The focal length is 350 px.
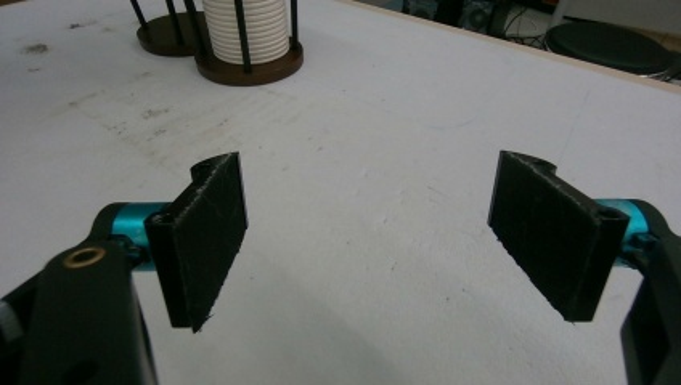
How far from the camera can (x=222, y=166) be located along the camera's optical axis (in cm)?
9.8

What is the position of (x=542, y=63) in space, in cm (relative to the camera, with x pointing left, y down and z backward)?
(-21.5, -13.7, -36.9)

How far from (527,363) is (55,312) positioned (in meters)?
0.172

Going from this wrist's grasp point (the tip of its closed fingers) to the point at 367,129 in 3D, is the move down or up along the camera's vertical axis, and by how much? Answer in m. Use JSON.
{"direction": "up", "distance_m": 0.057}

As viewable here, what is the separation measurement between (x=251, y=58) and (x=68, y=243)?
8.33 inches

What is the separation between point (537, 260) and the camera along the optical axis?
0.089m

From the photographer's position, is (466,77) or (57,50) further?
(57,50)

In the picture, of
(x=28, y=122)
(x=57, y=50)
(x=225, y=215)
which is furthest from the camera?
(x=57, y=50)

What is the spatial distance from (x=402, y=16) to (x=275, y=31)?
216 millimetres

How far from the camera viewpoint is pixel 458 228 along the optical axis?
208 millimetres

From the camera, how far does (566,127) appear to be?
0.934 feet

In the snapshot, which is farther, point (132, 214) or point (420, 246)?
point (420, 246)

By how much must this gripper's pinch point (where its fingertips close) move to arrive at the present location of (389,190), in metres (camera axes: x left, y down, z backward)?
(-0.024, -0.008, -0.117)

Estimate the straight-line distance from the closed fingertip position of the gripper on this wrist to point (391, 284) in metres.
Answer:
0.082

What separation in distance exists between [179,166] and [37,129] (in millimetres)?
132

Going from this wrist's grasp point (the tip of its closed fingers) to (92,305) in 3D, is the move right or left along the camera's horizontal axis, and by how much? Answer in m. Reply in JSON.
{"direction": "left", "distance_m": 0.048}

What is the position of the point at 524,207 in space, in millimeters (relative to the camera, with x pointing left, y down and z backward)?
(-50, 4, -94)

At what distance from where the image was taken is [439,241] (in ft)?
0.658

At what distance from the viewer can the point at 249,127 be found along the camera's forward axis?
277 mm

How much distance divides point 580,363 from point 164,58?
41.9 centimetres

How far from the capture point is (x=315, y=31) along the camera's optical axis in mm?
422

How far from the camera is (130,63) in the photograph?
0.355 metres

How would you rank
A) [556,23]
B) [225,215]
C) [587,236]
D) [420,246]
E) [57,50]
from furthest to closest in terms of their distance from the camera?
[556,23] > [57,50] > [420,246] > [225,215] > [587,236]

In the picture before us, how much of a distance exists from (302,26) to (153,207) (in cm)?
40.6

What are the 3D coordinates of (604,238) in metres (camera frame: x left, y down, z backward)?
(-0.053, 0.009, -0.070)

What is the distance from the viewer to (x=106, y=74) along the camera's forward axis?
0.337 metres

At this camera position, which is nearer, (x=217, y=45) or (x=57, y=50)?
(x=217, y=45)
